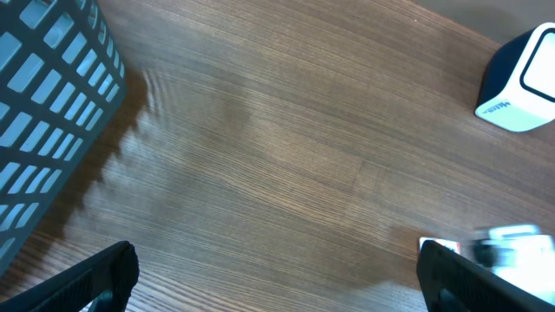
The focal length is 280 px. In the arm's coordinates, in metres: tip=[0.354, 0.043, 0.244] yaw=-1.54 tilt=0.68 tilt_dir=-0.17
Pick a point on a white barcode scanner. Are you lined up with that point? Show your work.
White barcode scanner: at (517, 92)
Where the gripper would land if lowered vertically: (243, 226)
Gap right in the image: about 0.354 m
Gap up in the image: about 0.174 m
Image right, in the arm's axes = (cos(yaw), sin(yaw)) = (cos(-1.54), sin(-1.54)) = (0.031, -1.000)
Image up, in the arm's axes = (-sin(yaw), cos(yaw)) = (1.000, 0.031)
Move = gap right * image right + gap up * image up = 0.354 * (0.031, -1.000) + 0.174 * (1.000, 0.031) = (0.185, -0.349) m
Target = tip + move = (0.354, 0.043) + (0.185, -0.349) = (0.539, -0.306) m
Length of the move = sqrt(0.185^2 + (-0.349)^2) = 0.395 m
Lined up (within 0.02 m)? 0.395 >= 0.02, so no
